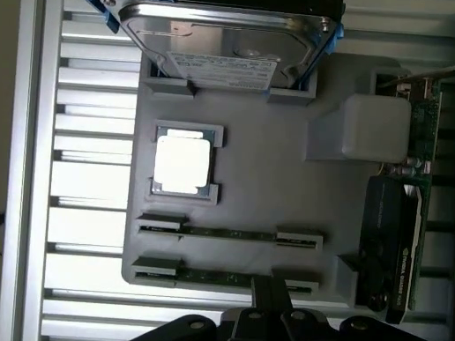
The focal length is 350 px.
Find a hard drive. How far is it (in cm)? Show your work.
Location: (217, 25)
Edges: (92, 4), (336, 39)
Apparent size = sqrt((336 - 92)^2 + (39 - 4)^2) = 246 px
Physical size: about 11.0 cm
Distance from the camera = focal length * physical size / apparent size = 350 * 11.0 / 246 = 15.7 cm
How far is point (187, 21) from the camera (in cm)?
14.8
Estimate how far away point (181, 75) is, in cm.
24.4
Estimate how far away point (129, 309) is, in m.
0.296
